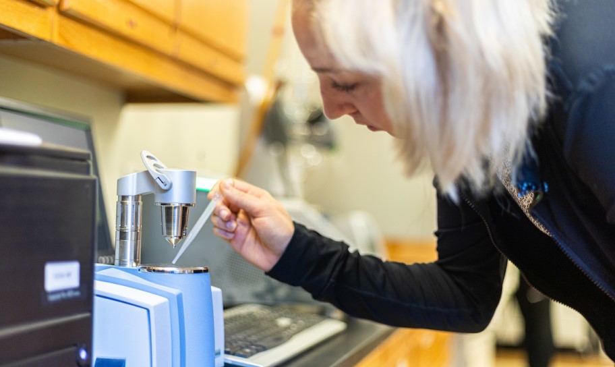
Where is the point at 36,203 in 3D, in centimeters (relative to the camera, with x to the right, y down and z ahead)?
(-22, 2, 51)

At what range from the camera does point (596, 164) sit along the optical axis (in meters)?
0.68

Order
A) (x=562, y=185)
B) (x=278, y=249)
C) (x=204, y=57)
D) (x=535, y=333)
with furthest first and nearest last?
1. (x=535, y=333)
2. (x=204, y=57)
3. (x=278, y=249)
4. (x=562, y=185)

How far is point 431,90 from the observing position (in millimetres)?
625

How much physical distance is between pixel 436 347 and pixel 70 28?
1901 mm

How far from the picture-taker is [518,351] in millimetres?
4723

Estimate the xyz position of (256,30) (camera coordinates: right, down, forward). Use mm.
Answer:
(-226, -677, 2742)

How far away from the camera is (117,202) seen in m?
0.84

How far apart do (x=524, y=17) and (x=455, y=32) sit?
3.6 inches

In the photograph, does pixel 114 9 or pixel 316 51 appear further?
pixel 114 9

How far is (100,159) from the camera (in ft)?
5.44

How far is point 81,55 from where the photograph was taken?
1.14 metres

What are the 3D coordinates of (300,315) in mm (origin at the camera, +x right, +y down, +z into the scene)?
(-16, 305, 1430)

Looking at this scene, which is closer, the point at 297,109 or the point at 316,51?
the point at 316,51

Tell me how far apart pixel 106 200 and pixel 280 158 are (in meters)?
0.85

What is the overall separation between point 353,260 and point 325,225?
485 millimetres

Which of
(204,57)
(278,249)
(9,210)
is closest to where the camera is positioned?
(9,210)

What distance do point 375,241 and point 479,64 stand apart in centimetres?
155

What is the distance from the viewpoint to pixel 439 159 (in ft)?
2.10

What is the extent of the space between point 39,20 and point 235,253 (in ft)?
2.19

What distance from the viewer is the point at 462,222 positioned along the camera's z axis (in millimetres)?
1090

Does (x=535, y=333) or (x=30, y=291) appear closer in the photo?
(x=30, y=291)

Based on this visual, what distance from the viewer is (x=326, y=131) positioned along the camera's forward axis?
2.59 meters
